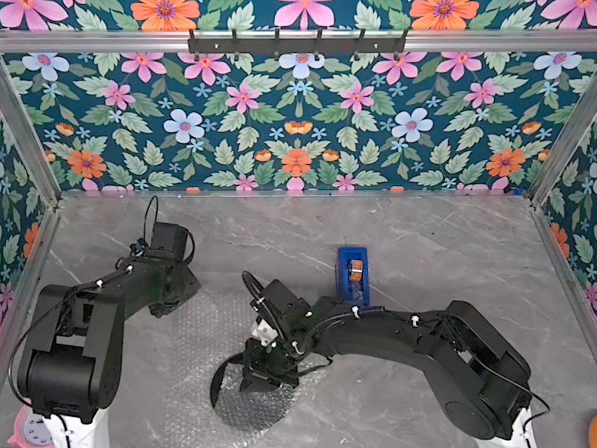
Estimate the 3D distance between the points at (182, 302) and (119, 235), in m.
0.294
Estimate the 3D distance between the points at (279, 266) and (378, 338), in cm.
49.9
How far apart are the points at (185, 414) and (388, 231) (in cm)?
59.8
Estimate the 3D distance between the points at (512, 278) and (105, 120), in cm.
93.6
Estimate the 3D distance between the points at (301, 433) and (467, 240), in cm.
58.1
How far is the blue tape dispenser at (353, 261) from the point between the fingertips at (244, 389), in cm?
32.5
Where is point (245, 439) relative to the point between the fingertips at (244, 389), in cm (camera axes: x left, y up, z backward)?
-0.6, -6.0, 7.8
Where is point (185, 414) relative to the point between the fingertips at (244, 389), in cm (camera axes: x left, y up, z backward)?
10.0, -3.5, 3.1
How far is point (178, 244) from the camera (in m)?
0.859
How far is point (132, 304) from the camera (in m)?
0.653
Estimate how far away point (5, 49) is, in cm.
95.2
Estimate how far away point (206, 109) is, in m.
1.088
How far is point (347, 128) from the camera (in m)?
1.127
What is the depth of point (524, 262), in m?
1.106
